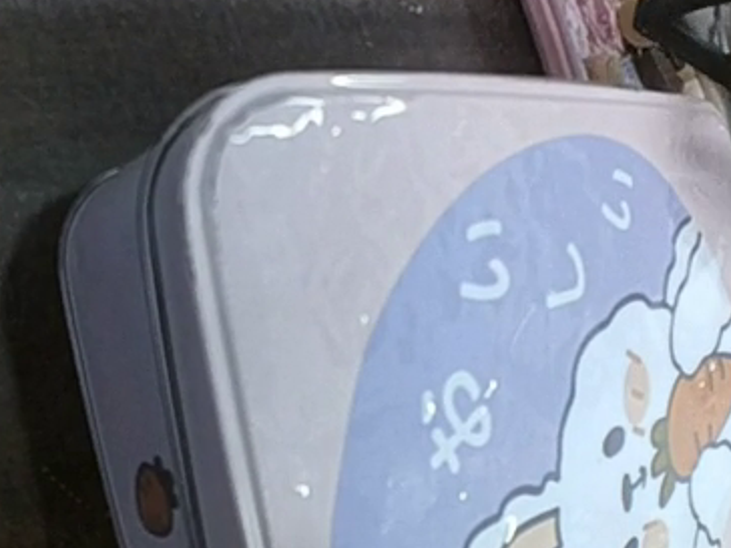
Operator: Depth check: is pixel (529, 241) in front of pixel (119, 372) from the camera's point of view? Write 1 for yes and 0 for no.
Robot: 0
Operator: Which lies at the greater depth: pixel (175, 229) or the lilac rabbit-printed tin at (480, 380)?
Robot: the lilac rabbit-printed tin at (480, 380)
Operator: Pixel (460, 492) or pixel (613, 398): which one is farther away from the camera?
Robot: pixel (613, 398)
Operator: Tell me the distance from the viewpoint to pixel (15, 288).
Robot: around 0.117m
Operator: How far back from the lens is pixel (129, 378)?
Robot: around 0.097m
